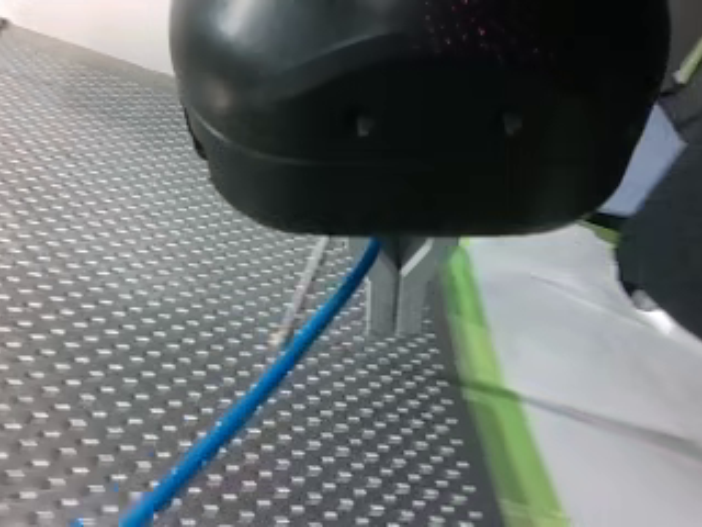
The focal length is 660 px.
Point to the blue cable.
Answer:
[257, 396]

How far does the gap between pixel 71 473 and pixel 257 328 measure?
7.11 inches

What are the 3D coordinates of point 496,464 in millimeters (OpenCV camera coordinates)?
(104, 143, 471)

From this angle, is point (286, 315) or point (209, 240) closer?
point (286, 315)

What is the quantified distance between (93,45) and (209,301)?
49.3 cm

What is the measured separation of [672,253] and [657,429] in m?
0.343

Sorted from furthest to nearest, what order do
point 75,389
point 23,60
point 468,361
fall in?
point 23,60 → point 468,361 → point 75,389

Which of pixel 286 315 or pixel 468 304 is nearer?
pixel 286 315

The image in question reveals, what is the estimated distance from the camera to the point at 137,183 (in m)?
0.601

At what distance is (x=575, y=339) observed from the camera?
68.3 cm

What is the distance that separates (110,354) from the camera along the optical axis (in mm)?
420

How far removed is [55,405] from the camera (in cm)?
37.3

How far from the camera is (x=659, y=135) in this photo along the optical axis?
1.206 meters

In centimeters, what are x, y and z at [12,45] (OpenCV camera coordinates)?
(-37.6, -24.2, 74.6)

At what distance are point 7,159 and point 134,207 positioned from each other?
10.9 cm

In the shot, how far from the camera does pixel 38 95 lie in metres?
0.671

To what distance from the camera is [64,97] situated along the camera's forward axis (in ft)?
2.259

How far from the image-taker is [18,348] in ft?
1.302
